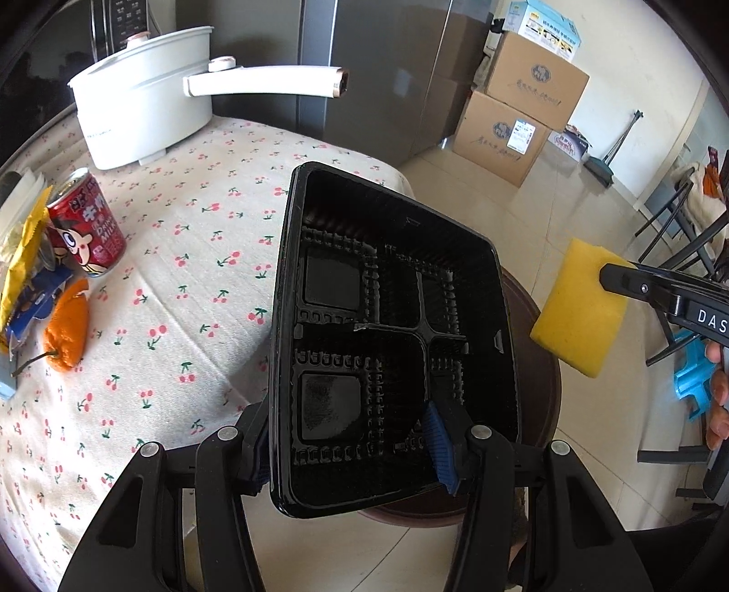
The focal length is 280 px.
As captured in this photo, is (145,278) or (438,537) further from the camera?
(438,537)

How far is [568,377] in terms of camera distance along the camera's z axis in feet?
1.805

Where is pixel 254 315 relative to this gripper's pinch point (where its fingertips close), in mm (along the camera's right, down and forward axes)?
(-65, -29, 40)

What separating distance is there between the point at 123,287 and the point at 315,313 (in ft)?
0.591

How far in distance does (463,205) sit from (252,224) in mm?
775

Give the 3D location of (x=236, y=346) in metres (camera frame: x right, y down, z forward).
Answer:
(-0.074, 0.024, 0.159)

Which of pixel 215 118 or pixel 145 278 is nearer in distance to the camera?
pixel 145 278

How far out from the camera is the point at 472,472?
0.209 ft

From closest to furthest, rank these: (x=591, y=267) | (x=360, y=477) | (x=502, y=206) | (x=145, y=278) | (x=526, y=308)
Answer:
1. (x=360, y=477)
2. (x=591, y=267)
3. (x=145, y=278)
4. (x=526, y=308)
5. (x=502, y=206)

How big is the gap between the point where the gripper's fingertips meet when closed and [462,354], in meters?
0.055

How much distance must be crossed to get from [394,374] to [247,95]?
23.77 inches

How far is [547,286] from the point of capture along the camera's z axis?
0.692 m

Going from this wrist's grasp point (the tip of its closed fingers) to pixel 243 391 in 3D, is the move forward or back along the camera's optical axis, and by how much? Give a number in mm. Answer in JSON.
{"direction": "forward", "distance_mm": 50}

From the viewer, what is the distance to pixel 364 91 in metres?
0.422

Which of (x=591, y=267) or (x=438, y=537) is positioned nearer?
(x=591, y=267)

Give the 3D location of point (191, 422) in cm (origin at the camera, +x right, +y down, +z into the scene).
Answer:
(-10.0, 7.0, 13.8)

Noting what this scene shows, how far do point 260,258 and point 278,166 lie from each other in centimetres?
13.8

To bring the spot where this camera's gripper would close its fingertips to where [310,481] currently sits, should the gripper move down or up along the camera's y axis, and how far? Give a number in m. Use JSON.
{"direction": "down", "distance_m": 0.024}

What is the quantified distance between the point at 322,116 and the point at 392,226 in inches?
16.24

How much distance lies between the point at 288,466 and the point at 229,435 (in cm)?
2.2

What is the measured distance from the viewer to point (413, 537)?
0.358 metres

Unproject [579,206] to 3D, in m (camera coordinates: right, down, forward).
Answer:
(1.225, -0.551, 1.100)

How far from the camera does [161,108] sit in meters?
0.223

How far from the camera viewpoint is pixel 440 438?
3.12 inches

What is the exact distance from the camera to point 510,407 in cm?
11.2

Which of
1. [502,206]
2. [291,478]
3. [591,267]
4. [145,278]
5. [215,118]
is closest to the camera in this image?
[291,478]

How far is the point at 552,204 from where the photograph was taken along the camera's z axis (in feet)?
3.293
